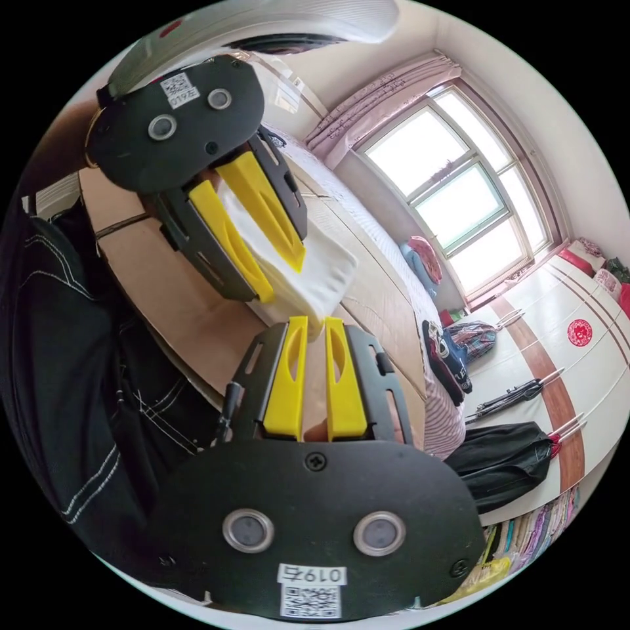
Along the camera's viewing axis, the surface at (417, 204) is 2767 mm out.
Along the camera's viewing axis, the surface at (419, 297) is 1773 mm out.
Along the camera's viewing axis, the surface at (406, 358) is 632 mm out.
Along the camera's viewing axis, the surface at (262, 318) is 287 mm out.
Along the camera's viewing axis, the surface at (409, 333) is 813 mm out.
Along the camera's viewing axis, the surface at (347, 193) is 2152 mm out.
